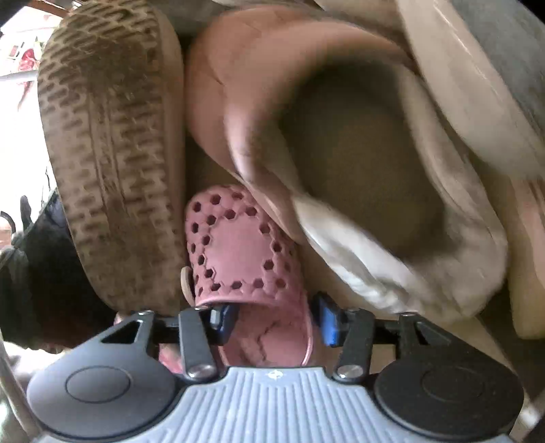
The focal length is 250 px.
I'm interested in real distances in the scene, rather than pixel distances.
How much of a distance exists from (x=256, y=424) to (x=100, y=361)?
44 millimetres

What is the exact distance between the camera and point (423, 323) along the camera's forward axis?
0.251 feet

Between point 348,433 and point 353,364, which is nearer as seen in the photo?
point 348,433

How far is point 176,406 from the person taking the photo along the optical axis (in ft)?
0.14

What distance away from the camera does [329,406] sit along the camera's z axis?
0.144ft

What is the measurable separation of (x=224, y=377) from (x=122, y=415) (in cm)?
2.7

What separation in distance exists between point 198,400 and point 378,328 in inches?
2.52

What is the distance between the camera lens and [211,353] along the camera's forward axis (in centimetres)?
6.4

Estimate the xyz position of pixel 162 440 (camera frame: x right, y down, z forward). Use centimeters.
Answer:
(-2.1, 3.8, 3.2)

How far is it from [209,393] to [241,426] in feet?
0.04

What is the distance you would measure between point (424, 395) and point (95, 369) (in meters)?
0.08

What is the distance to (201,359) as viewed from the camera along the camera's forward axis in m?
0.06

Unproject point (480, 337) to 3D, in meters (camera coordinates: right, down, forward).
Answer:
(0.171, 0.086, 0.149)

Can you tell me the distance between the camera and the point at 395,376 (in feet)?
0.17

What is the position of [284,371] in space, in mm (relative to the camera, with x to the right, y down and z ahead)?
(2, 33, 56)

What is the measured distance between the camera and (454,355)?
0.05 metres

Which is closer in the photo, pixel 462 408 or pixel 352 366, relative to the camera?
pixel 462 408

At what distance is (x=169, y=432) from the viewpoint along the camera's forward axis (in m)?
0.03

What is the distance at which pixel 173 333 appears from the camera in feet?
0.26
